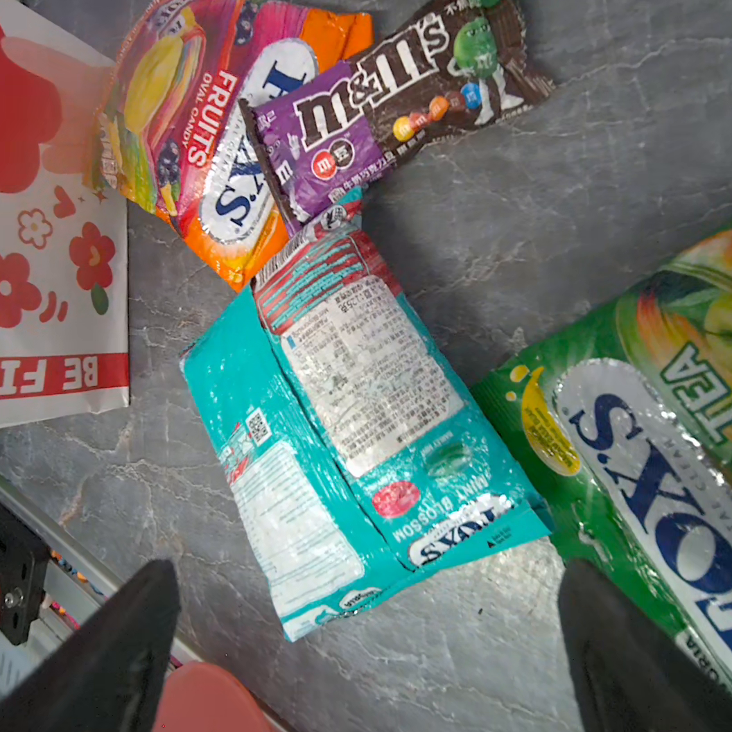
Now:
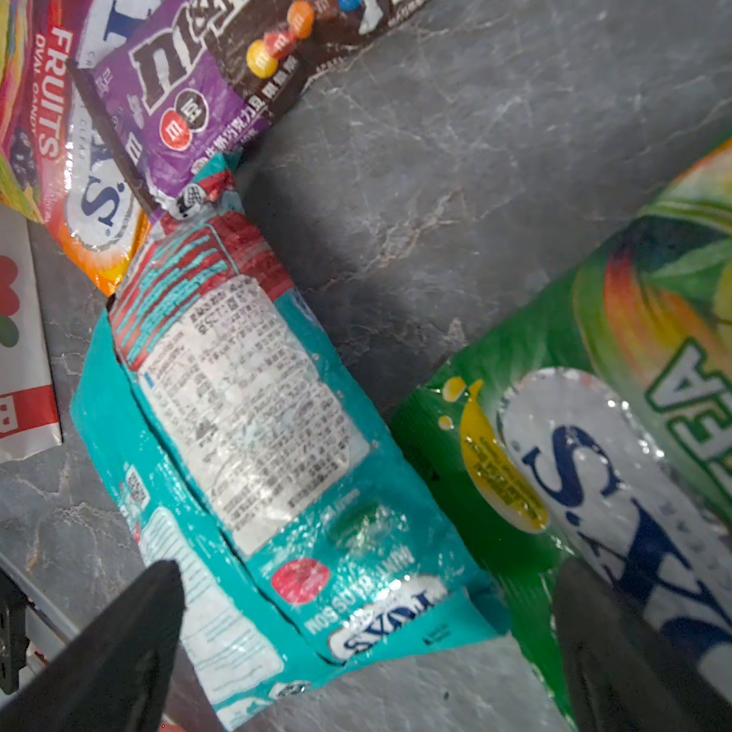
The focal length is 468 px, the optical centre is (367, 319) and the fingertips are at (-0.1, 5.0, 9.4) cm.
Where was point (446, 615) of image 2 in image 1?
[509, 521]
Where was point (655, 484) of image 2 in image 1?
[662, 428]
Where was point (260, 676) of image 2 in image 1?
[340, 582]
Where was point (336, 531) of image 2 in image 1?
[430, 462]
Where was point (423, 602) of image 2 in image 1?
[489, 517]
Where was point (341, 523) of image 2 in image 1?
[435, 457]
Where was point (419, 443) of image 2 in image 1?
[489, 410]
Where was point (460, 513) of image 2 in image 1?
[520, 457]
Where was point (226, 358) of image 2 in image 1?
[361, 331]
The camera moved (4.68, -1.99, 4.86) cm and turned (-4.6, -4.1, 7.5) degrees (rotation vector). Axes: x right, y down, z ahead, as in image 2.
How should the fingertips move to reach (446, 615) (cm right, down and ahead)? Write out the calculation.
In image 1: (509, 521)
Lens distortion: small
Corrected for the turn = (509, 521) rotated by (4.6, 4.1, -7.5) degrees = (565, 460)
Disparity in y = 460 − 615 = -155 px
Pixels from centre = 460 − 319 = 141 px
Depth = (focal length × move down − pixels from centre × move ahead) / disparity = (468 × (-1.99) − 141 × 4.86) / (-155) = (-931.32 − 685.26) / (-155) = -1616.58 / (-155) = 10.4 cm
Right of the camera ≈ 1.8 cm
Down from the camera ≈ 6.1 cm
From the fingertips = (right, down, depth) − fingertips = (1.8, 6.1, 10.4) − (-0.1, 5.0, 9.4) = (1.9, 1.1, 1.0) cm
Would closing now pinch that exact spot? maybe
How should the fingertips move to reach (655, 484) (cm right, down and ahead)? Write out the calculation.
In image 1: (662, 428)
Lens distortion: small
Corrected for the turn = (662, 428) rotated by (4.6, 4.1, -7.5) degrees = (717, 351)
Disparity in y = 351 − 484 = -133 px
Pixels from centre = 351 − 319 = 32 px
Depth = (focal length × move down − pixels from centre × move ahead) / disparity = (468 × (-1.99) − 32 × 4.86) / (-133) = (-931.32 − 155.52) / (-133) = -1086.84 / (-133) = 8.2 cm
Right of the camera ≈ 5.0 cm
Down from the camera ≈ 2.7 cm
From the fingertips = (right, down, depth) − fingertips = (5.0, 2.7, 8.2) − (-0.1, 5.0, 9.4) = (5.1, -2.3, -1.2) cm
Would closing now pinch that exact spot? no
